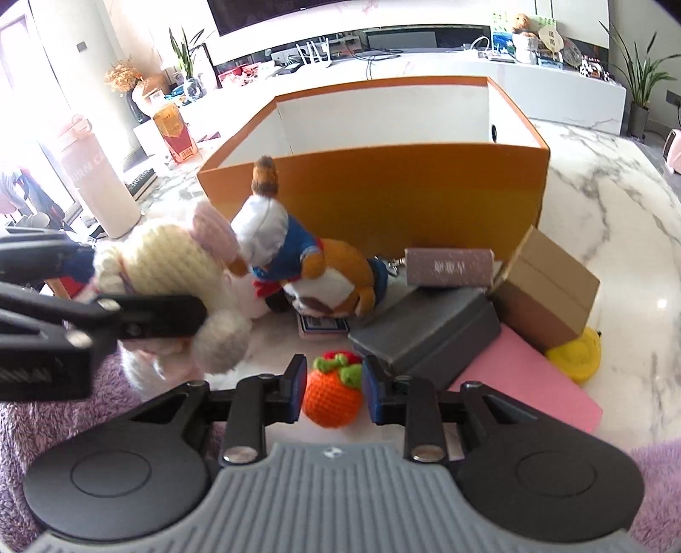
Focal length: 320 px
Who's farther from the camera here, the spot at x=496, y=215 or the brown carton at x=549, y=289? the spot at x=496, y=215
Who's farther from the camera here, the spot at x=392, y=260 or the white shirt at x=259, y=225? the spot at x=392, y=260
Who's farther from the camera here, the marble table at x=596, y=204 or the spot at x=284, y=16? the spot at x=284, y=16
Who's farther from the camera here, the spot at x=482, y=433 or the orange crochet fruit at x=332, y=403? the orange crochet fruit at x=332, y=403
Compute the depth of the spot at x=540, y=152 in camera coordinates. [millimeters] 165 mm
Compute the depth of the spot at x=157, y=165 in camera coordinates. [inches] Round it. 25 in
